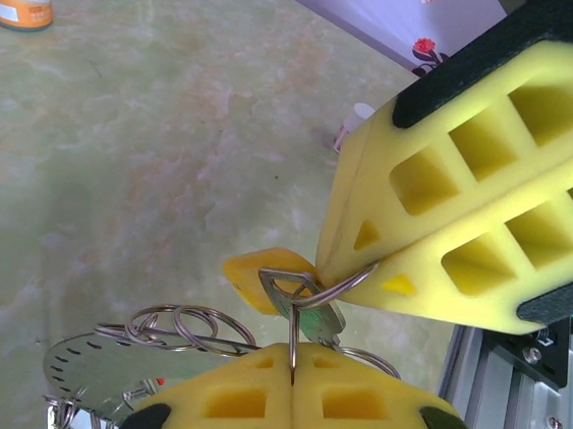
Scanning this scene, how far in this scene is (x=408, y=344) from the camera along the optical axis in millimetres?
304

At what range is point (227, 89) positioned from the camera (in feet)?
1.40

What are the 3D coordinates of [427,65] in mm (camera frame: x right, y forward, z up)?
(223, 626, 235)

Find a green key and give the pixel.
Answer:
[321, 321]

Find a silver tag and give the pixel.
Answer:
(82, 365)

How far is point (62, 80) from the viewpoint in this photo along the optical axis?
35.9 cm

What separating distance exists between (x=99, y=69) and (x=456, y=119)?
398 millimetres

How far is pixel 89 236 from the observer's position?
0.907 ft

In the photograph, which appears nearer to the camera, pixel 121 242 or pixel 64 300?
pixel 64 300

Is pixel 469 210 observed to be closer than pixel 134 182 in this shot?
Yes

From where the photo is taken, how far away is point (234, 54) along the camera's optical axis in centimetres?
47.3

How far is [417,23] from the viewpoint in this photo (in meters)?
0.60

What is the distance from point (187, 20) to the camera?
0.48 m

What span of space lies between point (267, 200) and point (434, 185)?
27.6 centimetres

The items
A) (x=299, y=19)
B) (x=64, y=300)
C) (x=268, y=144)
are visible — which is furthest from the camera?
(x=299, y=19)

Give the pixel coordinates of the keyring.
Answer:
(321, 292)

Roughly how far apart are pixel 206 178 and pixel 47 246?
13.0 centimetres

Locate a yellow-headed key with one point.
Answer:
(255, 276)

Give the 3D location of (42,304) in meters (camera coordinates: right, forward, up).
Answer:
(-0.148, 0.241, -0.055)

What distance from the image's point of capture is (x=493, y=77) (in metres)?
0.07

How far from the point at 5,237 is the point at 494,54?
0.963 ft
